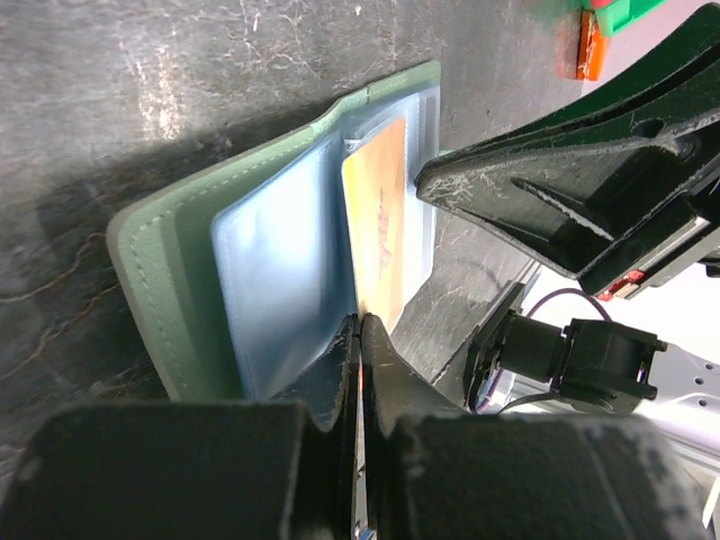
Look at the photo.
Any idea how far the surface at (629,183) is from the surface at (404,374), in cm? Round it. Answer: 13 cm
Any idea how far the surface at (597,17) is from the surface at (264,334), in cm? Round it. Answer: 42 cm
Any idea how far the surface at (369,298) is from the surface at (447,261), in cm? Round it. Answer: 14 cm
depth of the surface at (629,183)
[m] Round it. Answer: 0.17 m
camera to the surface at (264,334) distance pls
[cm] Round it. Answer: 11 cm
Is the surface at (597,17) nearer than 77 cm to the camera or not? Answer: Yes
